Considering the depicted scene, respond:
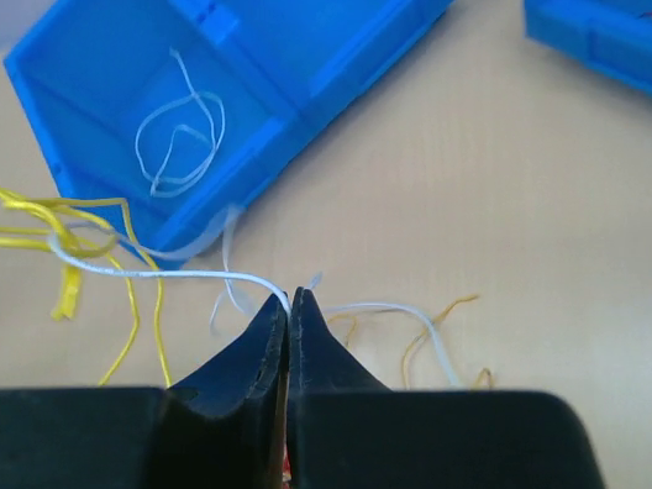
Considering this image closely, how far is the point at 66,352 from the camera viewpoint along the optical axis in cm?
42.1

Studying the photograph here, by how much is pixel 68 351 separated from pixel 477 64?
407 mm

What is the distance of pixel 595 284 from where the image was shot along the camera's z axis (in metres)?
0.270

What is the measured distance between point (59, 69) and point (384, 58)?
295 mm

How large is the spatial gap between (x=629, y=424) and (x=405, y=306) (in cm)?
12.9

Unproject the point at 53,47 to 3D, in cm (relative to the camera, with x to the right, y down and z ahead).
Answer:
(-23.8, -17.2, 41.4)

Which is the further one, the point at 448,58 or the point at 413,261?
the point at 448,58

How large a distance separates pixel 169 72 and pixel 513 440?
511 mm

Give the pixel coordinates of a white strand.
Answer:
(164, 275)

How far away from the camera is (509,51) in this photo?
0.338 m

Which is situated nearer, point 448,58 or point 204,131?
point 448,58

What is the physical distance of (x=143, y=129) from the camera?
46.7cm

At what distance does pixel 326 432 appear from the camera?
0.105 feet

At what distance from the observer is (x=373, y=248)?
0.332 m

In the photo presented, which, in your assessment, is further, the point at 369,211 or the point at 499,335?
the point at 369,211

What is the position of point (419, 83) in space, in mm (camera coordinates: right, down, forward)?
(68, -119, 360)

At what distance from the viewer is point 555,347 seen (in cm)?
26.9

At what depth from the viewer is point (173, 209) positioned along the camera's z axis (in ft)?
1.362
